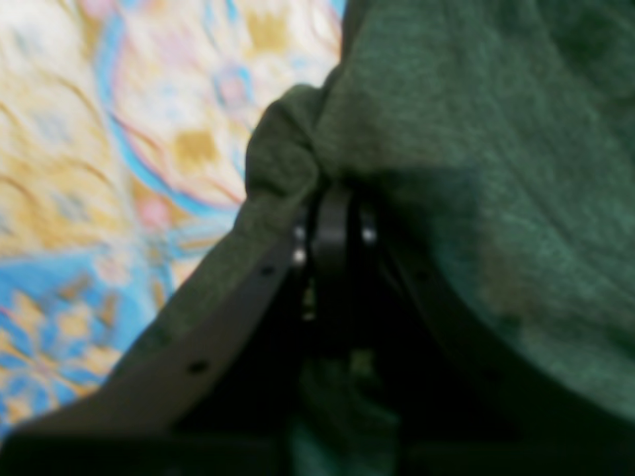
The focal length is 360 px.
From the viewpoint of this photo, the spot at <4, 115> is 0.12 m away.
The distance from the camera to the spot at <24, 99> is 0.12 m.
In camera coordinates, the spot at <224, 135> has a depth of 0.12 m.
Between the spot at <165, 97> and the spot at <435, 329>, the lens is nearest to the spot at <435, 329>.
